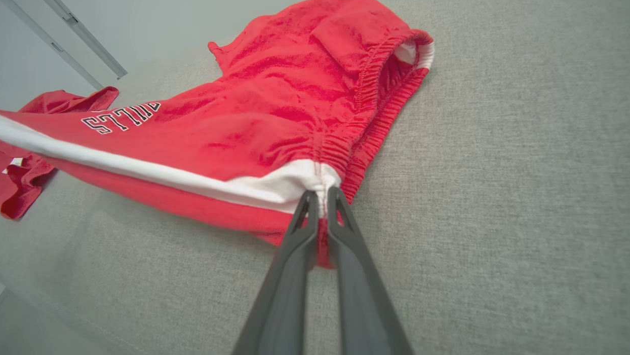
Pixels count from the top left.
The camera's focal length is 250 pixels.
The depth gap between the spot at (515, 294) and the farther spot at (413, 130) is 0.06 m.
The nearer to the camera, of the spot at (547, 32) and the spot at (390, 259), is the spot at (390, 259).
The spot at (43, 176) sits 0.36 m from the camera.
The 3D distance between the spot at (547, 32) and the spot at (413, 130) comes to 0.14 m.
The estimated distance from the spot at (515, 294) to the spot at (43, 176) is 0.56 m.
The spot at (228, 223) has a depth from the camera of 0.13 m.
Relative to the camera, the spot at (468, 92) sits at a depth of 0.18 m.
